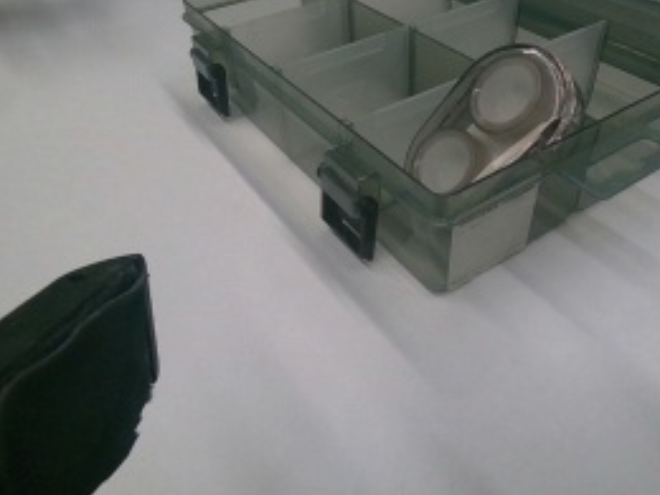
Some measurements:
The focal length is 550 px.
The point at column 285, row 435 is how far from the camera? Tell me briefly.
=> The depth is 6 in.
The point at column 656, row 8 is how far from the camera? Tell me briefly.
=> The depth is 12 in.
The point at column 536, row 199 is how far from the camera? Tell me briefly.
=> The depth is 7 in.
The point at column 237, row 415 is how far from the camera? Tell me briefly.
=> The depth is 6 in.
The point at column 526, row 173 is how far from the camera? Tell me briefly.
=> The depth is 6 in.
The point at column 168, row 336 is how far from the camera? Tell me briefly.
=> The depth is 7 in.
From this vantage point, how far off is the point at column 638, row 488? Tell me briefly.
=> Estimated at 5 in.
